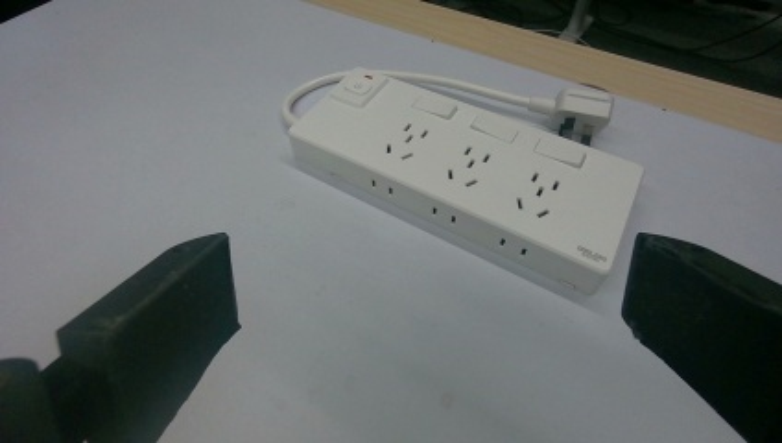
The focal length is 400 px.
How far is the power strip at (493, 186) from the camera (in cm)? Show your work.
Actual size ≈ 21.0 cm
Opposite edges: (303, 118), (623, 233)
Apparent size = √((623 − 303)² + (233 − 118)²) = 340 px
Depth = focal length × actual size / apparent size = 400 × 21.0 / 340 = 24.7 cm
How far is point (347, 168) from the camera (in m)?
0.262
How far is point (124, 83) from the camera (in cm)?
35.1
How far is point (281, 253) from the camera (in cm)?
24.3
